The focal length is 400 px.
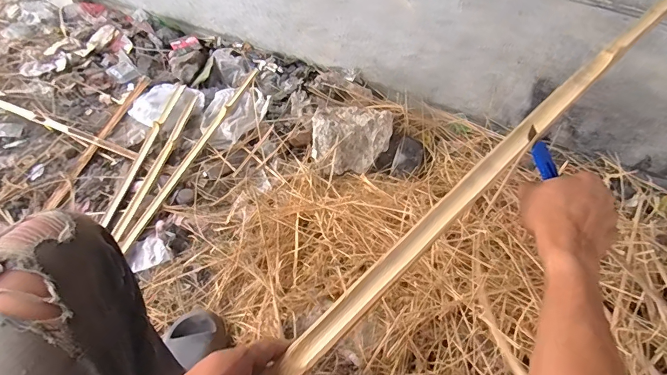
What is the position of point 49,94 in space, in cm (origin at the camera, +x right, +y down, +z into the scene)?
(-82.5, -27.2, 117.3)

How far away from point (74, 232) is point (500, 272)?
0.79m

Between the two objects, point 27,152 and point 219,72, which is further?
point 219,72

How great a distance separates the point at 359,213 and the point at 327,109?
34.3 centimetres

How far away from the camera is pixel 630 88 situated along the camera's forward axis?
0.93m

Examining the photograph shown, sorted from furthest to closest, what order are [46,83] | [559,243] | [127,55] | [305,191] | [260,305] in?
1. [127,55]
2. [46,83]
3. [305,191]
4. [260,305]
5. [559,243]

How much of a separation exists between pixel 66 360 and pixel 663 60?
1.18 m

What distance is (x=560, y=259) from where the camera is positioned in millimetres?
366

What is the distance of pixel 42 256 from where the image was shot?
40.3 centimetres

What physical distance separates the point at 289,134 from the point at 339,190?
240 mm

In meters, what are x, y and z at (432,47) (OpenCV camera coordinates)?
(0.266, -0.378, 1.063)

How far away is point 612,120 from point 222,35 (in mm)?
1169

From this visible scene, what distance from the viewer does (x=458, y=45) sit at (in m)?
1.02

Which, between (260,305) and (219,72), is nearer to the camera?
(260,305)

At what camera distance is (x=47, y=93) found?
1.17m

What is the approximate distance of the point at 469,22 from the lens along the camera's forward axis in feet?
3.18

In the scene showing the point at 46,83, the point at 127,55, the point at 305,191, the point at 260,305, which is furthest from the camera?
the point at 127,55

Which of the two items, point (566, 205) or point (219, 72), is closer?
point (566, 205)

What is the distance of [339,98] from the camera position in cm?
118.9

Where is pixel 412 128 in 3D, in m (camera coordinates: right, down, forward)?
(0.233, -0.172, 1.160)

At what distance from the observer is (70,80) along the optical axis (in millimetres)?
1242

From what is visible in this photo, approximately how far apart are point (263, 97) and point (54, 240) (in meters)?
0.86

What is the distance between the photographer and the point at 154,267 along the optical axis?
879 mm
